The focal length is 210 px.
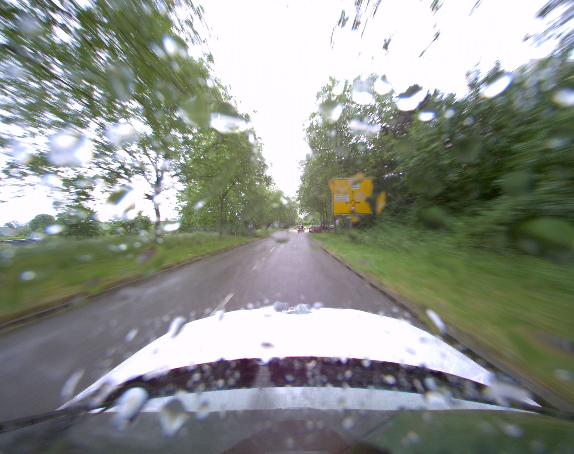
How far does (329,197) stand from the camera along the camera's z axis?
15.3m

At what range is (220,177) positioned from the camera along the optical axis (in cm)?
1454

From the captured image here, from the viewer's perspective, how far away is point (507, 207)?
264 inches

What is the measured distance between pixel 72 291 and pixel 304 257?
804 cm

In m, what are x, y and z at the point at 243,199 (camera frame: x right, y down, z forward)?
(-7.61, -4.05, 34.16)

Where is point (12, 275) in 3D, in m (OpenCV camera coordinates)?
(-8.02, 1.41, 6.19)

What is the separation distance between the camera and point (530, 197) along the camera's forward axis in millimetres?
6167

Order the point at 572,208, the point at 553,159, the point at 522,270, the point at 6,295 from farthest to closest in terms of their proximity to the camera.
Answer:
the point at 553,159 > the point at 572,208 > the point at 522,270 > the point at 6,295

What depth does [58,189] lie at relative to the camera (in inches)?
578

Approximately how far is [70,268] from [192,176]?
8053 mm

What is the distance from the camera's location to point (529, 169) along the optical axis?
26.4 ft

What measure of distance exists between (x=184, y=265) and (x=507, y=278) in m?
10.8

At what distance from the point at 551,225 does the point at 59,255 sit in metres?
16.1

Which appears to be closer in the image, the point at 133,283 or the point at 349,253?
the point at 133,283

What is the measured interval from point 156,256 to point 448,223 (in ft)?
44.7

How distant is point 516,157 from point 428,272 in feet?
31.7

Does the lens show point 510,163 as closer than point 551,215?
No

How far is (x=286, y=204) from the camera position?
5279 centimetres

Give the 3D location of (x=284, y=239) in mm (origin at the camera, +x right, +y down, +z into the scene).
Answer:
(-844, 1666, 27153)

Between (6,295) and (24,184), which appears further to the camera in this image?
(24,184)

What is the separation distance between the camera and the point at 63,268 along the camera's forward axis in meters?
7.54

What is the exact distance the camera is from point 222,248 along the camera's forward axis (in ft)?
49.5

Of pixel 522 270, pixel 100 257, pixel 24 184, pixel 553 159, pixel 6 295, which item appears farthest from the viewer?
pixel 24 184
